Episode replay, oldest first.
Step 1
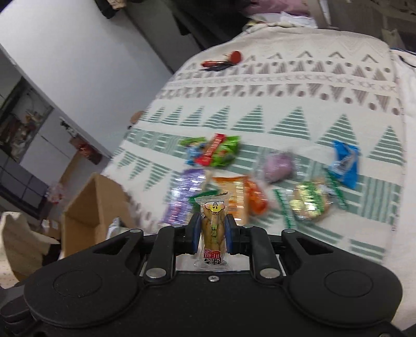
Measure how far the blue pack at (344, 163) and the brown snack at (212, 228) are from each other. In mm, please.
192
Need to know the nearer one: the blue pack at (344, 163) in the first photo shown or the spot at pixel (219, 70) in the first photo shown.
blue pack at (344, 163) in the first photo shown
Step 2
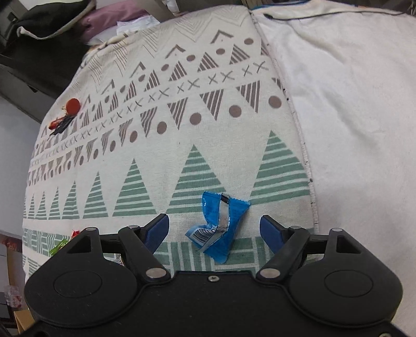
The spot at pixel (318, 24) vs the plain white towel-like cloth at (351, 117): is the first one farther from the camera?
Yes
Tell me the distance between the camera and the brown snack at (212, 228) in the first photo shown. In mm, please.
120
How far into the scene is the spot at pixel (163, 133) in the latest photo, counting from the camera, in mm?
233
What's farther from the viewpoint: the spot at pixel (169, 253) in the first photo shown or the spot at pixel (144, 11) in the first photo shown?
spot at pixel (144, 11) in the first photo shown
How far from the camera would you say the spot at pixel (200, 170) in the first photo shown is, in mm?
318
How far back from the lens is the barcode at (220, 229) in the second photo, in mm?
159
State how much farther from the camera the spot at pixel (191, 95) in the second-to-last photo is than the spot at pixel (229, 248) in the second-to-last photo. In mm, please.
431
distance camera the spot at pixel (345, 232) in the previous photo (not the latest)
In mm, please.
183
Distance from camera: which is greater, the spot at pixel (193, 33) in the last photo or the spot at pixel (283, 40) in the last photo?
spot at pixel (193, 33) in the last photo
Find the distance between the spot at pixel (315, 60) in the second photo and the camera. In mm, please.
216
